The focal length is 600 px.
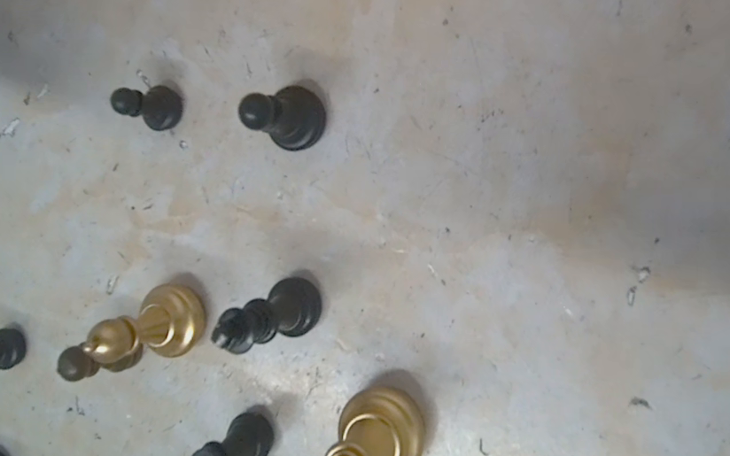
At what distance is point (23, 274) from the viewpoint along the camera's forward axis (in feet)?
0.89

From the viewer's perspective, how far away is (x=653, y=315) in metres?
0.17

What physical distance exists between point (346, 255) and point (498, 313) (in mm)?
55

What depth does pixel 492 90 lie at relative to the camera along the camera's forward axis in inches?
7.28

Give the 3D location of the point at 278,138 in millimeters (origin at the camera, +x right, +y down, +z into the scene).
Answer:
(-28, -29, 205)

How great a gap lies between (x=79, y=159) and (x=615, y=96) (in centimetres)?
20.6

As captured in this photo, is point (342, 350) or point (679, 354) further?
point (342, 350)

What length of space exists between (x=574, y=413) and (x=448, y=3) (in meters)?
0.13

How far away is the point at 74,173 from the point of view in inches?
10.04

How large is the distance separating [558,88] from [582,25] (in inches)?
0.77

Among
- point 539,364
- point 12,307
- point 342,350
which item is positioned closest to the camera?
point 539,364

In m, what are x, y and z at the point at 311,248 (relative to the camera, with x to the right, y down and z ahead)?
(-0.017, 0.006, 0.217)

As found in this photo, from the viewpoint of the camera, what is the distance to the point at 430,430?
206 mm

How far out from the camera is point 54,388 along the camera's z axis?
26.9 cm

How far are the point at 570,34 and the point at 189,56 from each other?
0.457ft

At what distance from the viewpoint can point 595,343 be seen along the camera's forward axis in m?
0.18

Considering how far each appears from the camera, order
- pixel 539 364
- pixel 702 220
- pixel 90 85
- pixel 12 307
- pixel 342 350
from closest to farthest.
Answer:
pixel 702 220, pixel 539 364, pixel 342 350, pixel 90 85, pixel 12 307

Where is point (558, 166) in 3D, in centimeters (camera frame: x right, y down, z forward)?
(6.1, -1.8, 17.9)

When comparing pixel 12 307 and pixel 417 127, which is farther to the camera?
pixel 12 307

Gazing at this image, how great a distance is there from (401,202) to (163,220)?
96 millimetres

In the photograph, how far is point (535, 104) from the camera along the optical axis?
7.08 inches

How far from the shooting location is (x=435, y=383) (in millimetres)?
203
